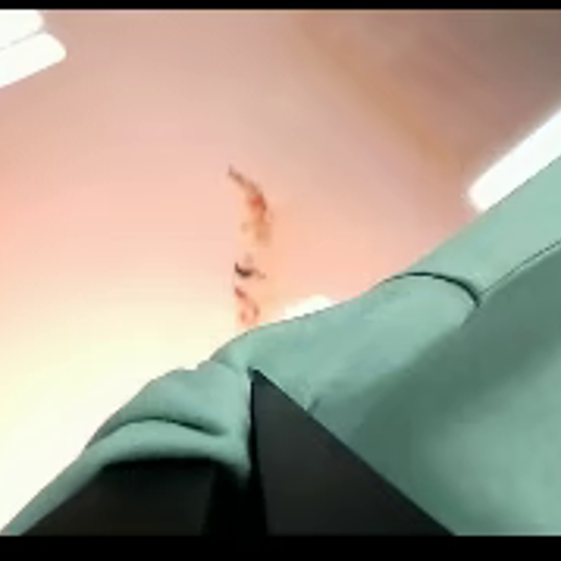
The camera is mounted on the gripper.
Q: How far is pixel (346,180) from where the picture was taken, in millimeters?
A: 794
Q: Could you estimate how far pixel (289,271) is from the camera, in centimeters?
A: 72.0
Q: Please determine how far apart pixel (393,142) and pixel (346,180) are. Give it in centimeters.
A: 8.1
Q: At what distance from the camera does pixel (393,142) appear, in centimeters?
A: 83.3
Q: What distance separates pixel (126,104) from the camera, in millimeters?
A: 789
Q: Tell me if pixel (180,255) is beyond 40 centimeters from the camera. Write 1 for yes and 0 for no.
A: 1
